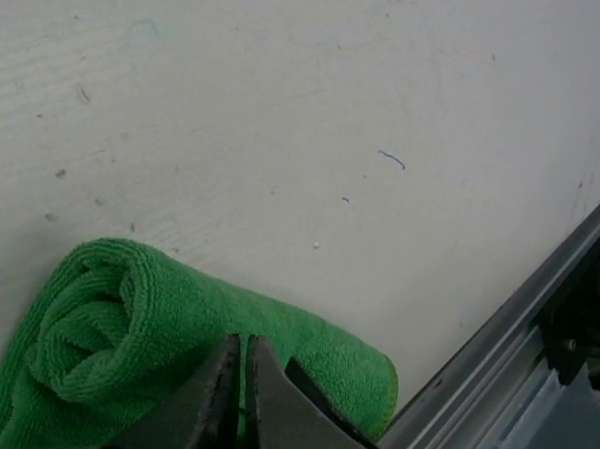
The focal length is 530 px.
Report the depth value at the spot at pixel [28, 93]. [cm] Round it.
approximately 17 cm
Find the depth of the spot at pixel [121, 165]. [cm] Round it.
approximately 19 cm
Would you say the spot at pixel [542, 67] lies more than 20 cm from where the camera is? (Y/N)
Y
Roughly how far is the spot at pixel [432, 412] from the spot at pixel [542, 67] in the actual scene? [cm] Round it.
approximately 28 cm
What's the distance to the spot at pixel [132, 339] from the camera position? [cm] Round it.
approximately 14 cm
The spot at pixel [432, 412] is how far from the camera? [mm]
approximately 313 mm
